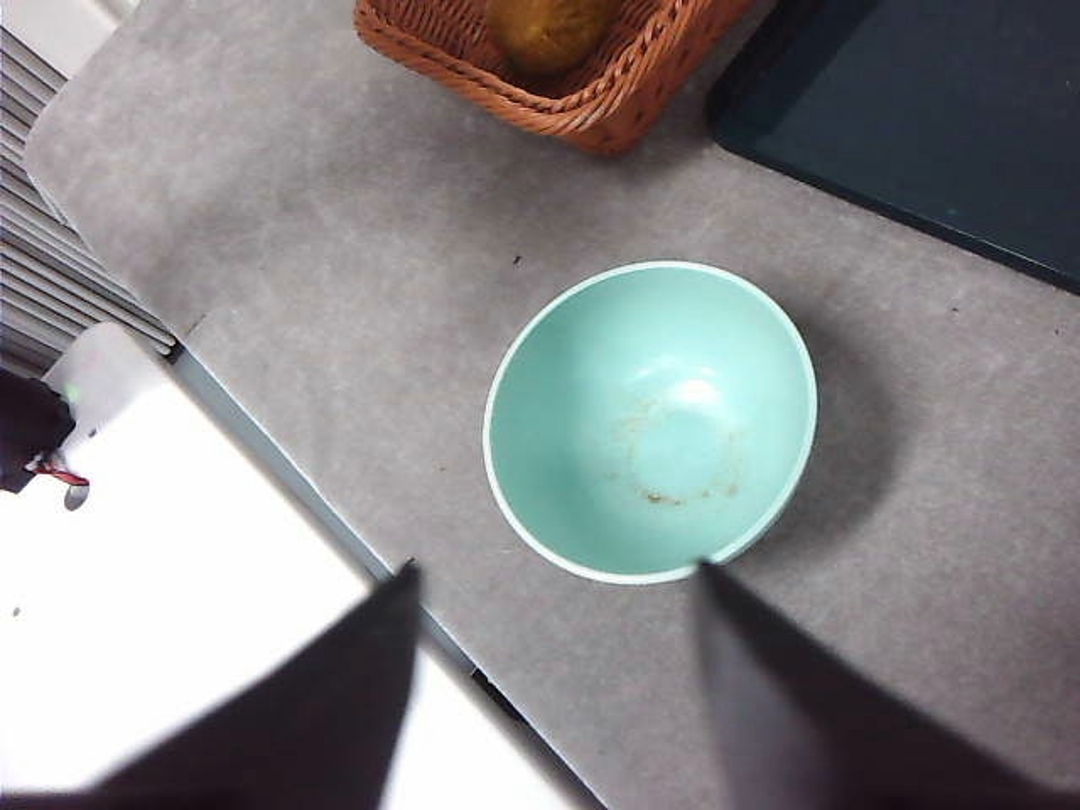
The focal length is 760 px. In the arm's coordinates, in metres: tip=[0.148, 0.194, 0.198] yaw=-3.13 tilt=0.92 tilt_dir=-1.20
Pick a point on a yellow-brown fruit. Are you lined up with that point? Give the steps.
Yellow-brown fruit: pixel (549, 26)
Going straight down, the gripper lands at: (765, 697)
Gap right in the image: about -0.057 m
Gap up in the image: about 0.301 m
Image right, in the arm's axes = (cos(yaw), sin(yaw)) = (cos(-3.13), sin(-3.13)) = (-1.000, -0.012)
Image up, in the arm's axes = (-sin(yaw), cos(yaw)) = (0.012, -1.000)
Move = gap right * image right + gap up * image up = -0.057 * (-1.000, -0.012) + 0.301 * (0.012, -1.000) = (0.061, -0.300) m
Target = tip + move = (0.148, 0.194) + (0.061, -0.300) = (0.209, -0.106) m
Distance to move = sqrt(0.061^2 + (-0.300)^2) = 0.306 m
Lined up (within 0.02 m)? 0.306 >= 0.02, so no
